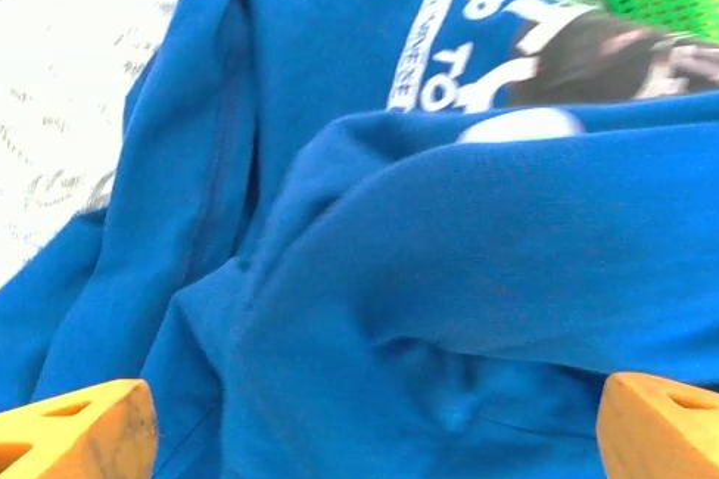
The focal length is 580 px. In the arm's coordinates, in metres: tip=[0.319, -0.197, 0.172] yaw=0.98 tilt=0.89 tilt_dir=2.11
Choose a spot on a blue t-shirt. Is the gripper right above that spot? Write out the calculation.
Blue t-shirt: at (376, 307)
Going straight down, the gripper lands at: (294, 404)
Gap right in the image: about 0.012 m
Gap up in the image: about 0.019 m
Image right, in the arm's axes = (cos(yaw), sin(yaw)) = (cos(0.98), sin(0.98)) = (0.557, 0.830)
Image up, in the arm's axes = (-sin(yaw), cos(yaw)) = (-0.830, 0.557)
Move = gap right * image right + gap up * image up = 0.012 * (0.557, 0.830) + 0.019 * (-0.830, 0.557) = (-0.009, 0.021) m
Target = tip + move = (0.319, -0.197) + (-0.009, 0.021) = (0.310, -0.176) m
Distance to move = sqrt((-0.009)^2 + 0.021^2) = 0.023 m
Lined up (within 0.02 m)? 0.023 >= 0.02, so no
